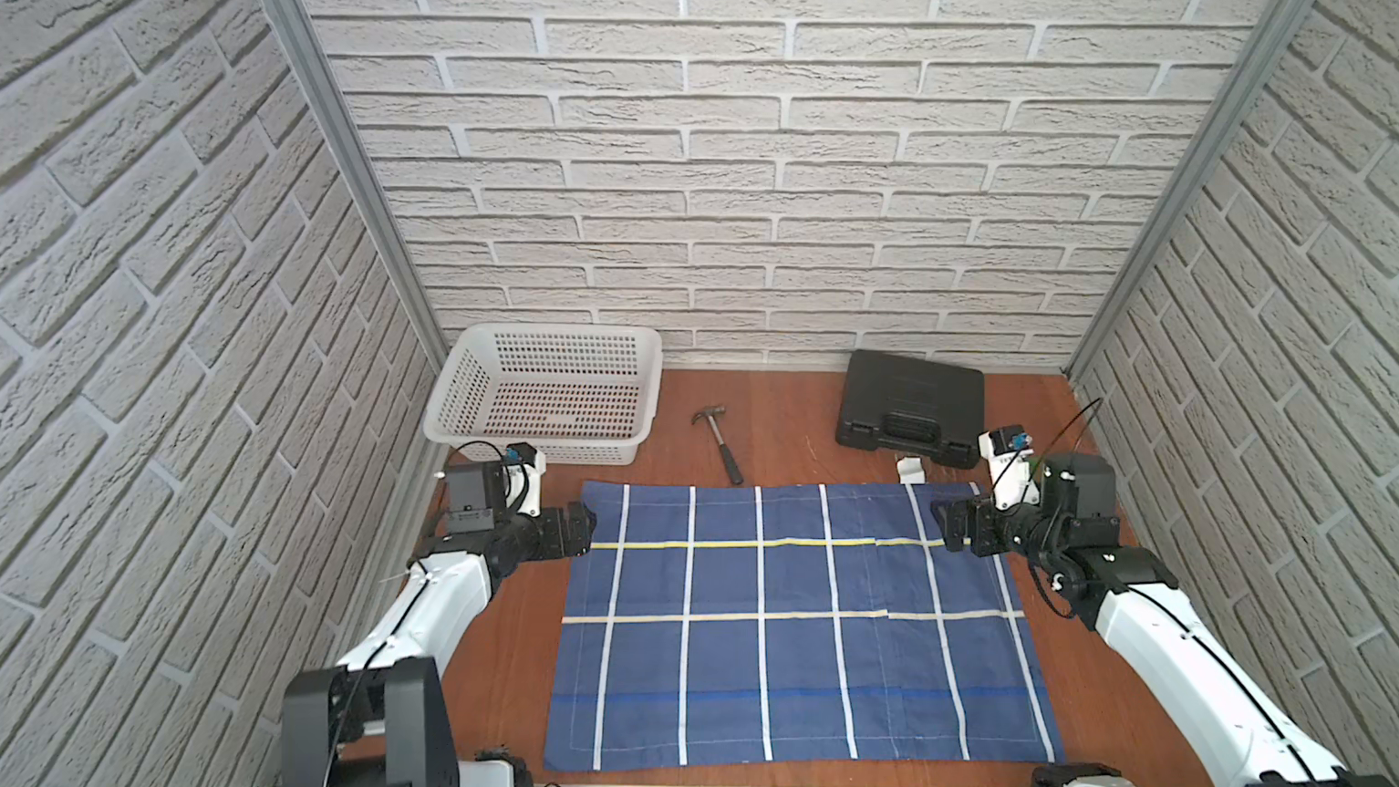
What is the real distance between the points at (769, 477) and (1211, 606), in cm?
65.4
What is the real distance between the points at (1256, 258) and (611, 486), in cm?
94.0
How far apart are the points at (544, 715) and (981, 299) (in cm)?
95.4
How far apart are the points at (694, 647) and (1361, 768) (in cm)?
75.1
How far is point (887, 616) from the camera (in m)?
0.925
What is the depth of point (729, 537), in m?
1.009
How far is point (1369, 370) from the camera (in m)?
0.691
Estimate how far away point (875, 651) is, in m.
0.887
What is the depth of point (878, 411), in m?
1.095
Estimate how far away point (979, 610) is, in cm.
93.8
